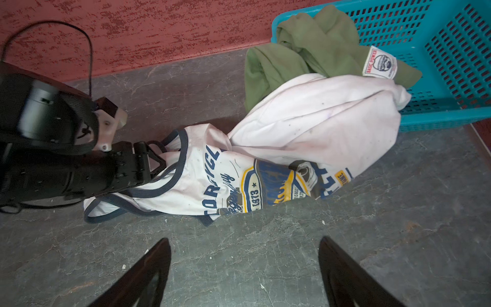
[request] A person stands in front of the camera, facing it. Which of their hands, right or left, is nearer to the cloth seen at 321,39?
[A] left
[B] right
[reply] [A] left
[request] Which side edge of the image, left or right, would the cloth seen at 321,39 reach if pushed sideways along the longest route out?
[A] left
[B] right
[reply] [A] left
